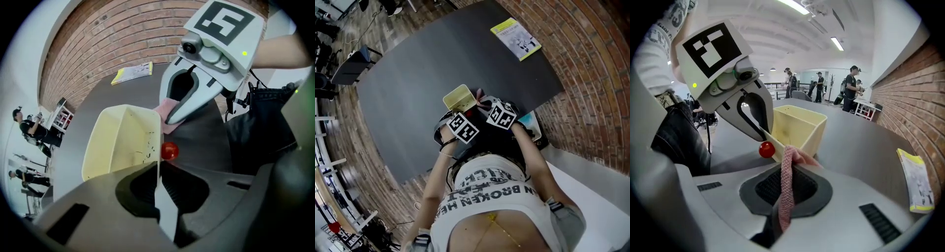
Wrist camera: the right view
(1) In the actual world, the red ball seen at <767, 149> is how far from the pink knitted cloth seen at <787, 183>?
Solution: Approximately 0.063 meters
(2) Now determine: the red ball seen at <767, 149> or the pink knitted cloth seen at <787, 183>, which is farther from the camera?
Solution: The red ball
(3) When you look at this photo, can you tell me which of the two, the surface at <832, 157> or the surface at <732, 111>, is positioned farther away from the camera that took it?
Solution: The surface at <832, 157>
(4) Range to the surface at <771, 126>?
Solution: Approximately 0.147 meters
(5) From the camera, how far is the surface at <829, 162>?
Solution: Approximately 0.161 meters
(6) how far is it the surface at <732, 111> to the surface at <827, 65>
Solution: Approximately 5.739 meters
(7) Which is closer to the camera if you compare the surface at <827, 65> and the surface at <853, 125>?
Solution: The surface at <853, 125>
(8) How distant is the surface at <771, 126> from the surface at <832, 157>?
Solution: Approximately 0.177 meters
